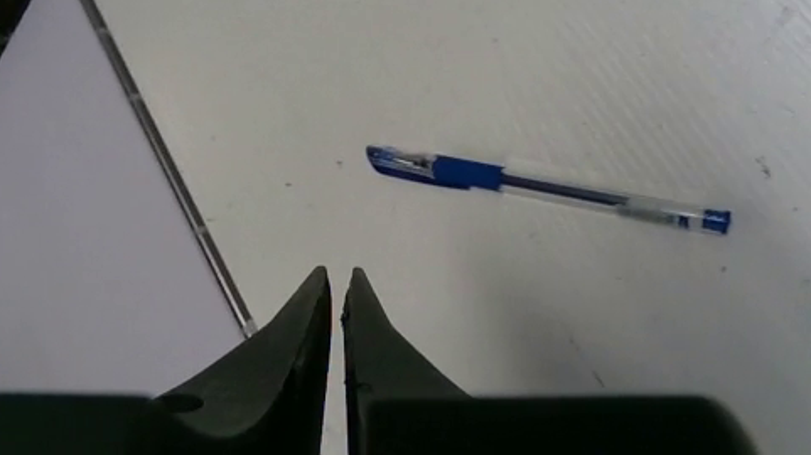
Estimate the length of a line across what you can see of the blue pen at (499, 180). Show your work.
True size ≈ 14.8 cm
Endpoints: (368, 157), (730, 221)
Apparent size = √((730 − 368)² + (221 − 157)²) = 368 px
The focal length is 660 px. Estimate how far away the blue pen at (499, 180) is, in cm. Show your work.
Depth = focal length × true size / apparent size = 660 × 14.8 / 368 = 26.5 cm
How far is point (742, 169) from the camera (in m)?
0.221
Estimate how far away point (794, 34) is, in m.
0.209
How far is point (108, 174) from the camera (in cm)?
42.8
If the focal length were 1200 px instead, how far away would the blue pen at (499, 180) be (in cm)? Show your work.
Depth = focal length × true size / apparent size = 1200 × 14.8 / 368 = 48.3 cm
